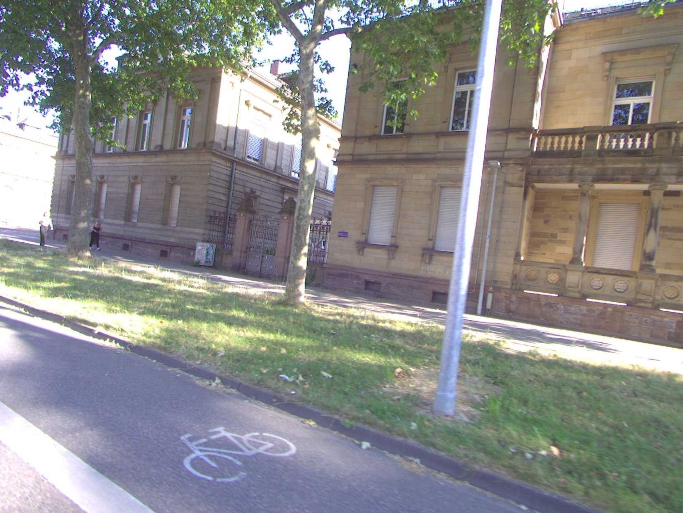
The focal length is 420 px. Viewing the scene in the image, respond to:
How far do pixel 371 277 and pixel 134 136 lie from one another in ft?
56.5

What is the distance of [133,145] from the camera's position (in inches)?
952

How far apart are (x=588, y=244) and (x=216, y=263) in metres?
15.3

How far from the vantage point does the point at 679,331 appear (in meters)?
10.3

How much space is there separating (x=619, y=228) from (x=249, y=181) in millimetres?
16721

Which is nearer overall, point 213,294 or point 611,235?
point 213,294

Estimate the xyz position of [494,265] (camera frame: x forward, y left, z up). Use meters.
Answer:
(12.81, -4.69, -0.26)

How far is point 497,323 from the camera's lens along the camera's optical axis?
11.1 metres

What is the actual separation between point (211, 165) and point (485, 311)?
14.3 meters

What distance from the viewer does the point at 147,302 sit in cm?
856

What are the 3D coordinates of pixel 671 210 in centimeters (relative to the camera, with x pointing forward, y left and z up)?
(1210, -963, 129)

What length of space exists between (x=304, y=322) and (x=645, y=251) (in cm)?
928

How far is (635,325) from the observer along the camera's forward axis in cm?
1080

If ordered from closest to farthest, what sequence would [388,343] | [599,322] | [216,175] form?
[388,343], [599,322], [216,175]

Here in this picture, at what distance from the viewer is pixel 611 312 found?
36.4ft

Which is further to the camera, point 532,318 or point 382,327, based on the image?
point 532,318

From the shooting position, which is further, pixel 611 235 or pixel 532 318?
pixel 611 235

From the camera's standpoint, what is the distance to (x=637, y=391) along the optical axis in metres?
5.55

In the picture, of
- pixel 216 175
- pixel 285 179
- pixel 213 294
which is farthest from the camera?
pixel 285 179

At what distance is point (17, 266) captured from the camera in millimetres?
12342

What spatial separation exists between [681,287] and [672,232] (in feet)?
7.82

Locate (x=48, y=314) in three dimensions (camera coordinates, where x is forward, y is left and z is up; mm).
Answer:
(7058, 4832, -926)

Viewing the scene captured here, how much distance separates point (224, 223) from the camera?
19.9 meters
